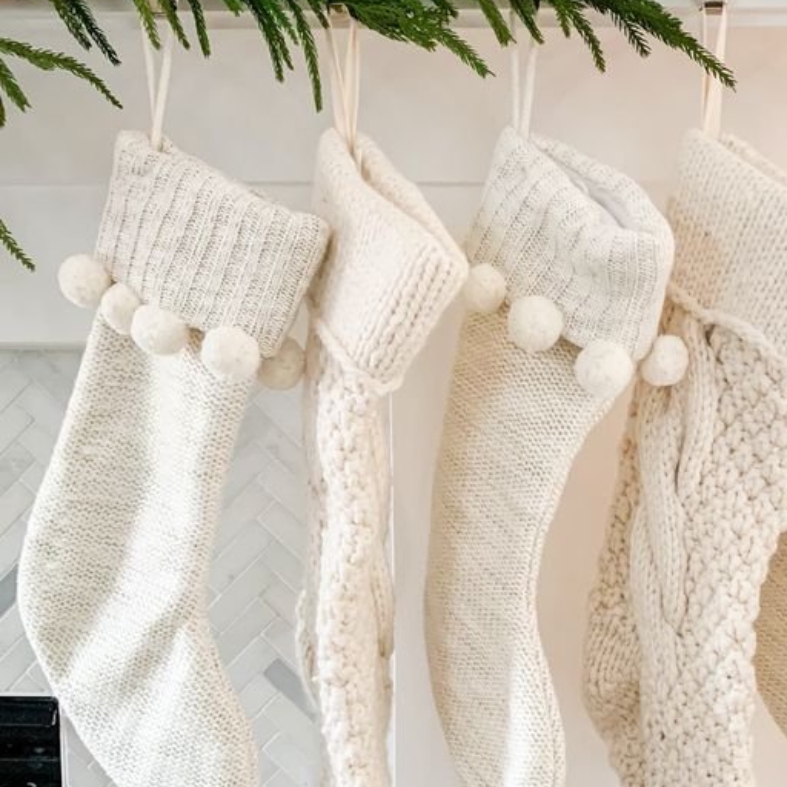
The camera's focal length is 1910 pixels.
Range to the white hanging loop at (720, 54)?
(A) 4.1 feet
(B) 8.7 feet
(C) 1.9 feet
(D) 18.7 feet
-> A
